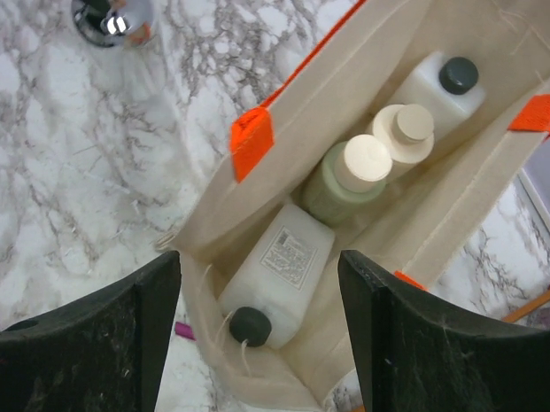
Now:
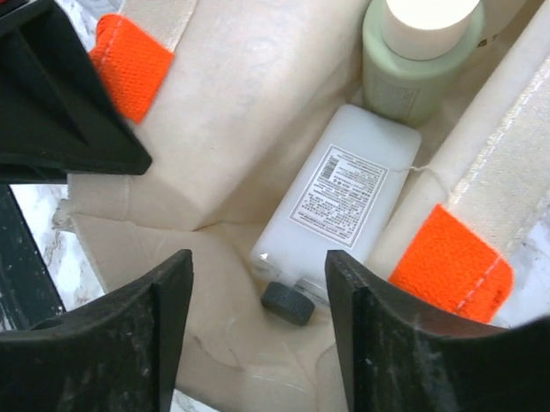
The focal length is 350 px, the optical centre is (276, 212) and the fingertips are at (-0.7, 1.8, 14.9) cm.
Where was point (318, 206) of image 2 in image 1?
[277, 260]
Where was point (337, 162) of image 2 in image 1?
[287, 236]
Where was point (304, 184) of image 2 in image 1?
[266, 244]
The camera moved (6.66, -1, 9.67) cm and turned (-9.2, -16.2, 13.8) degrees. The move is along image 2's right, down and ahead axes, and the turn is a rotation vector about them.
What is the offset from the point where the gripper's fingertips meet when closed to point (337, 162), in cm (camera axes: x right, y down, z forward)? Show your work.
Match in image 1: (287, 236)
Lens distortion: small
With the camera's turn undone = (287, 236) rotated by (9.2, 16.2, -13.8) degrees = (388, 164)
Parallax in x = 388 - 337 = 51 px
Pixels from centre = 388 - 276 = 112 px
Depth = (focal length × move right - pixels from centre × move ahead) / parallax = (350 × 6.66 - 112 × 9.67) / 51 = (2331 - 1083.04) / 51 = 1247.96 / 51 = 24.5 cm
Right of the camera = (x - centre x) × depth / focal length = (337 - 276) × 24.5 / 350 = 4.3 cm
Down from the camera = (y - centre y) × depth / focal length = (162 - 212) × 24.5 / 350 = -3.5 cm
From the fingertips = (right, down, depth) - fingertips = (4.3, -3.5, 24.5) - (-0.7, 1.8, 14.9) = (5.0, -5.3, 9.6) cm
Between the fingers? no
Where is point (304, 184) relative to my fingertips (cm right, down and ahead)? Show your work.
Match in image 1: (266, 244)
Lens distortion: small
With the camera's turn undone = (266, 244) rotated by (9.2, 16.2, -13.8) degrees = (367, 177)
Parallax in x = 367 - 304 = 63 px
Pixels from centre = 367 - 276 = 91 px
Depth = (focal length × move right - pixels from centre × move ahead) / parallax = (350 × 6.66 - 91 × 9.67) / 63 = (2331 - 879.97) / 63 = 1451.03 / 63 = 23.0 cm
Right of the camera = (x - centre x) × depth / focal length = (304 - 276) × 23.0 / 350 = 1.8 cm
Down from the camera = (y - centre y) × depth / focal length = (184 - 212) × 23.0 / 350 = -1.8 cm
From the fingertips = (right, down, depth) - fingertips = (1.8, -1.8, 23.0) - (-0.7, 1.8, 14.9) = (2.5, -3.6, 8.1) cm
Between the fingers? no
